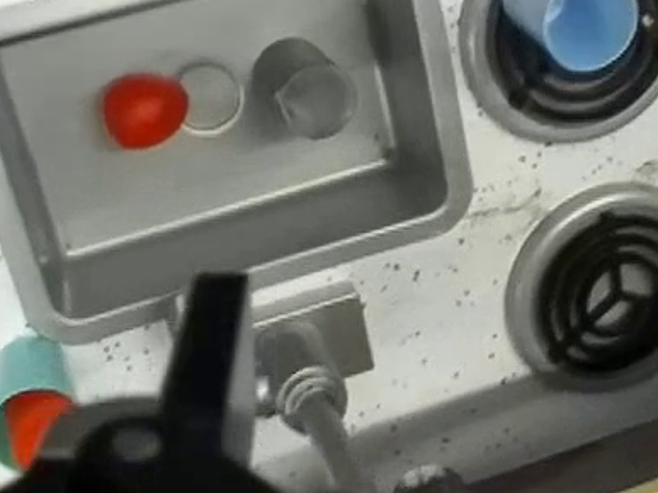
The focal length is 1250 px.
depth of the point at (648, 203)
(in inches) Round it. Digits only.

28

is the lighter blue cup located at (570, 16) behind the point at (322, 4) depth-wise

no

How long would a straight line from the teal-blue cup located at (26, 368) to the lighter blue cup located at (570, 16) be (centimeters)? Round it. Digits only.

32

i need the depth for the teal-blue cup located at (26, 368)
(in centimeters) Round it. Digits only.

64

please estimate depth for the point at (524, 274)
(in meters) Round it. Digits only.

0.71

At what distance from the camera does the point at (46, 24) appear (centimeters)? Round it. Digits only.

61

